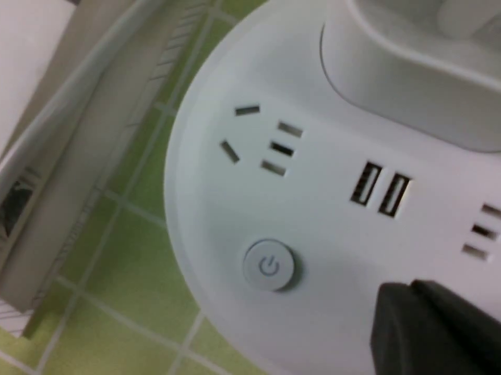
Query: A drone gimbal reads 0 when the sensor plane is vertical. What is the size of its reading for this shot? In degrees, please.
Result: 84°
